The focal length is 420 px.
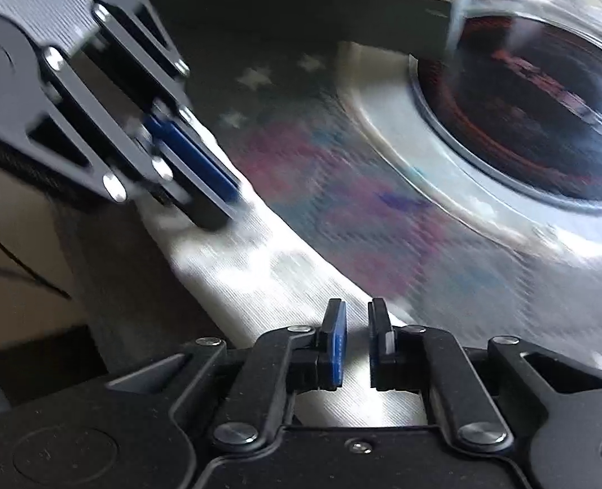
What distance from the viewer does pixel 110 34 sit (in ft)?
0.489

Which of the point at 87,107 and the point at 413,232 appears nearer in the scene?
the point at 87,107

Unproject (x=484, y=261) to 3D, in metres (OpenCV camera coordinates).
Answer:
(0.093, 0.010, 0.201)

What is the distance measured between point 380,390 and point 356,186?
5.81 inches

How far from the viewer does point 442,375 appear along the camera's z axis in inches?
2.92

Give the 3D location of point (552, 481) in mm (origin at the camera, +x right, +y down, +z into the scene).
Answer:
(29, 31, 39)

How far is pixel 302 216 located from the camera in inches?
8.85

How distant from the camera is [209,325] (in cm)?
19.8

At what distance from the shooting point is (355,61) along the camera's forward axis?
289 millimetres

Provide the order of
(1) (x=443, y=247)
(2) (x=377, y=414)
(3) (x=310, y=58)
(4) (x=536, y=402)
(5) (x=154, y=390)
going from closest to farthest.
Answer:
(4) (x=536, y=402) < (5) (x=154, y=390) < (2) (x=377, y=414) < (1) (x=443, y=247) < (3) (x=310, y=58)

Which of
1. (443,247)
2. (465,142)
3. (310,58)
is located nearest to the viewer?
(443,247)

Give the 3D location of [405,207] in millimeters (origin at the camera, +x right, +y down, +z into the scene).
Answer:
(56, -20, 223)

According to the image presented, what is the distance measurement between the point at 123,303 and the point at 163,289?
0.081 ft

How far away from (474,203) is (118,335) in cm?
20.5

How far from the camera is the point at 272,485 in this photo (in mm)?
48

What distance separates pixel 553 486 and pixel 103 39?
19.9 centimetres

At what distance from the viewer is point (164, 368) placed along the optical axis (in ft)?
0.277

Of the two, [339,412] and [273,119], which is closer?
[339,412]

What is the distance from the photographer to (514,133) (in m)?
0.247

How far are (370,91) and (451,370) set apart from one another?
236mm

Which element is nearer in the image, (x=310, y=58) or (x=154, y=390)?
(x=154, y=390)

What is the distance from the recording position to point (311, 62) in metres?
0.291

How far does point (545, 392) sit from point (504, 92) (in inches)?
10.66
